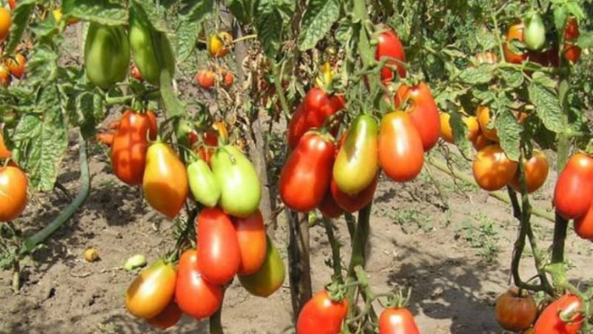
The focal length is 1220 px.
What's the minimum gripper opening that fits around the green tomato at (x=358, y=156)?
Roughly 40 millimetres.
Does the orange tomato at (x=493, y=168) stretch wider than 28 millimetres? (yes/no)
Yes.
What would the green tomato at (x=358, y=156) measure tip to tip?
Roughly 78 millimetres.
